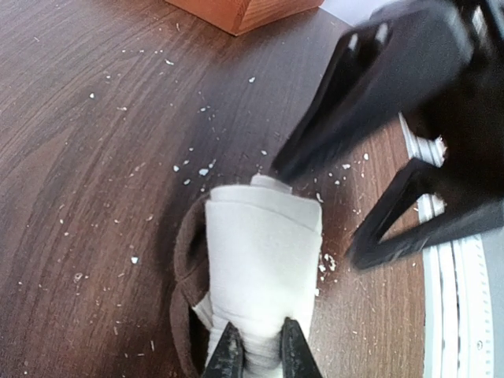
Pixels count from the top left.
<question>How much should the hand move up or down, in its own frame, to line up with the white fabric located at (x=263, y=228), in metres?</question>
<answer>up by 0.037 metres</answer>
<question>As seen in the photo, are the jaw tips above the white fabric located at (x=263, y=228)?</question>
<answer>no</answer>
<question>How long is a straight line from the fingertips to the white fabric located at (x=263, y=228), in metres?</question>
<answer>0.041 metres</answer>
